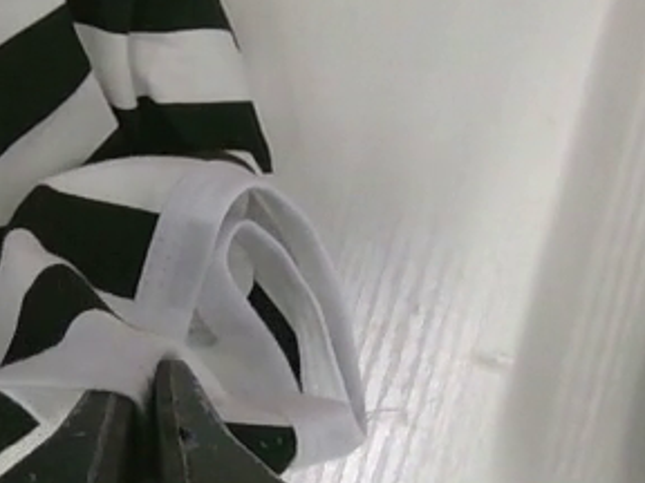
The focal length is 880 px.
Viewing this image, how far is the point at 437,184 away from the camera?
0.914 ft

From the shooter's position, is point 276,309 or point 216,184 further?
point 276,309

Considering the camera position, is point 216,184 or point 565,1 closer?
point 216,184

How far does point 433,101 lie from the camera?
0.28m

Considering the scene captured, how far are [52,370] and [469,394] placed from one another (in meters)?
0.17

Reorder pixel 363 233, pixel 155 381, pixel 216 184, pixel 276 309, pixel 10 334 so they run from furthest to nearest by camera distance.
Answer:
pixel 363 233, pixel 276 309, pixel 216 184, pixel 10 334, pixel 155 381

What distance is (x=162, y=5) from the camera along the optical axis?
215 millimetres

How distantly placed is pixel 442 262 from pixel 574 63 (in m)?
0.07

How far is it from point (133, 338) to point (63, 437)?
0.132 ft

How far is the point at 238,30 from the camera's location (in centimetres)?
26.7

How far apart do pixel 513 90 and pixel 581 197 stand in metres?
0.04

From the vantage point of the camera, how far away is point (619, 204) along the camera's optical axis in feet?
0.95

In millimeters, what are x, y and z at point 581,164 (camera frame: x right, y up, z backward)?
(78, 24, -286)

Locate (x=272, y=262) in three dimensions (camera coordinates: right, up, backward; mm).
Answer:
(-13, -5, -221)

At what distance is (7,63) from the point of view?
7.19 inches

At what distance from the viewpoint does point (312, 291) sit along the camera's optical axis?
230mm

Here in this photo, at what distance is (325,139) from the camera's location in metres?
0.27

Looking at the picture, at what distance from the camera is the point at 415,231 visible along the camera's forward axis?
27.8cm

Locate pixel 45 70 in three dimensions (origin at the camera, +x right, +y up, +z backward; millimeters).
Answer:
(-61, 38, -188)

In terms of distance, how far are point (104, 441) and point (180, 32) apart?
0.463 feet

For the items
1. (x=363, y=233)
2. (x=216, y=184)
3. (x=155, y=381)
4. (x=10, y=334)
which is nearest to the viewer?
(x=155, y=381)

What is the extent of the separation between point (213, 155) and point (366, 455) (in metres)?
0.11

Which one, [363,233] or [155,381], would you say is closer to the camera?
[155,381]
